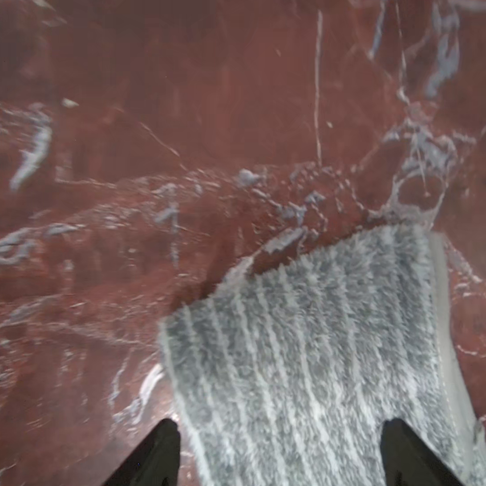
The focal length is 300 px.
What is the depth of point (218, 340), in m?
0.134
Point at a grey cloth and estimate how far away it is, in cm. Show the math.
Location: (304, 360)
Endpoints: (191, 449), (458, 364)
Size in the image = √((458 − 191)² + (449 − 364)²) = 280 px
Real size ≈ 12.7 cm
Depth = focal length × real size / size in the image = 300 × 12.7 / 280 = 13.6 cm
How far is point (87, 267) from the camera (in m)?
0.146
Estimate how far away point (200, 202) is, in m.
0.142
